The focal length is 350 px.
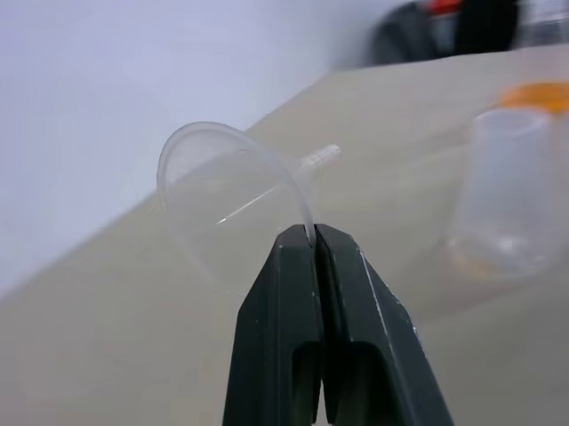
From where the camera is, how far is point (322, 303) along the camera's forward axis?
69 mm

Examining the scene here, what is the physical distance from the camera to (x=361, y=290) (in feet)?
0.214

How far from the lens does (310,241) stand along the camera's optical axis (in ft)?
0.291

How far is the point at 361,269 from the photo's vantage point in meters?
0.071

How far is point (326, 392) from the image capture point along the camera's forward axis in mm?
66

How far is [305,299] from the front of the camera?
6.2cm

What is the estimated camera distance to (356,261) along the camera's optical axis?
0.073 m

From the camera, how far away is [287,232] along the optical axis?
0.087 meters

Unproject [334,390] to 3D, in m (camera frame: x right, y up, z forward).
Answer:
(0.009, -0.032, 0.064)

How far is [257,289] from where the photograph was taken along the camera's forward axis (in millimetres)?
69
